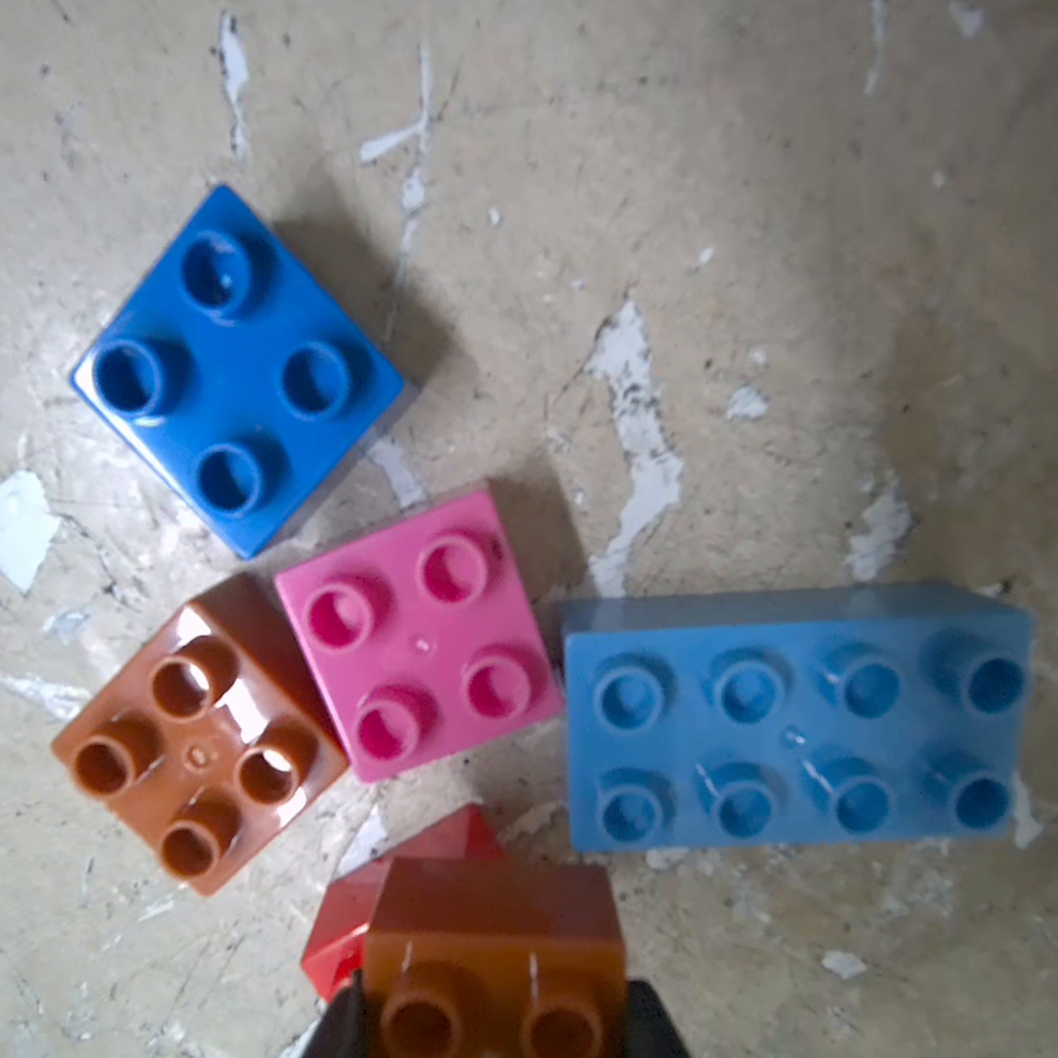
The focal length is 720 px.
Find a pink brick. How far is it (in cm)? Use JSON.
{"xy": [412, 616], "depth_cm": 9.9}
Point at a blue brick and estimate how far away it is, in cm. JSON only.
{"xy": [233, 371], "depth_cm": 9.2}
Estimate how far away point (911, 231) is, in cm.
10.5
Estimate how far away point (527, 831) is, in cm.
12.8
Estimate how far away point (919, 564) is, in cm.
11.5
